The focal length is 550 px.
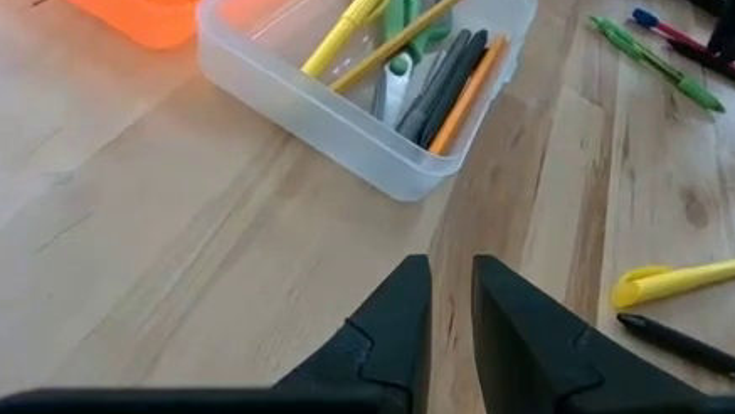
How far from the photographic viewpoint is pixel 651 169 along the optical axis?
351 millimetres

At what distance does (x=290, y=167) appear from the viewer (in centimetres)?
24.7

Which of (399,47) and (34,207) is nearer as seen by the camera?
(34,207)

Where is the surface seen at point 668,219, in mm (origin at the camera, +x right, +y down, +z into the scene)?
(186, 8, 322)

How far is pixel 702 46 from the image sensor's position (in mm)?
508

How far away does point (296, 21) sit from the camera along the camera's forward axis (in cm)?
30.7

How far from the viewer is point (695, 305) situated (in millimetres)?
281

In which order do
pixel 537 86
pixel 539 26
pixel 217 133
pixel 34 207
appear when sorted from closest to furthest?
1. pixel 34 207
2. pixel 217 133
3. pixel 537 86
4. pixel 539 26

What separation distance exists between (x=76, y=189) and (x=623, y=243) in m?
0.26

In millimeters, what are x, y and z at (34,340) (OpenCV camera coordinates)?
(-99, 40, 171)

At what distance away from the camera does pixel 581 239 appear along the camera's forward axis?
283 mm

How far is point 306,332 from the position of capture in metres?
0.20

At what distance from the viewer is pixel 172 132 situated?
23.7 centimetres

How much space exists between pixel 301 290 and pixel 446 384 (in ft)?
0.21

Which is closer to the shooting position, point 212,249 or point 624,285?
point 212,249

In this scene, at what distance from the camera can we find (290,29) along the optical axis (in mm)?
300

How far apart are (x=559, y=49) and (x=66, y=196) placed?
353mm

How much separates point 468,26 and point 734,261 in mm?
224

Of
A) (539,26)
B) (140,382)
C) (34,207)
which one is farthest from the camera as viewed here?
(539,26)

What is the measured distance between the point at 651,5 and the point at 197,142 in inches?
20.80

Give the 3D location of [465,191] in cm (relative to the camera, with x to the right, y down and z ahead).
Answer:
(5.0, -0.8, 27.6)

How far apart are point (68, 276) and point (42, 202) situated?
3.2 centimetres

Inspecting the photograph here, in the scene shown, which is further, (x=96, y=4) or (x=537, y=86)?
(x=537, y=86)
